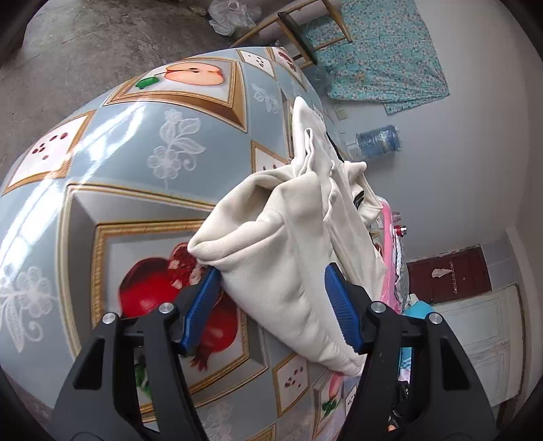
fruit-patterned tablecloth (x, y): [152, 152]
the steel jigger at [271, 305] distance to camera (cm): Not visible
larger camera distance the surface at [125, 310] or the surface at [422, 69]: surface at [422, 69]
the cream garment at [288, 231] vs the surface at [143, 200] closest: surface at [143, 200]
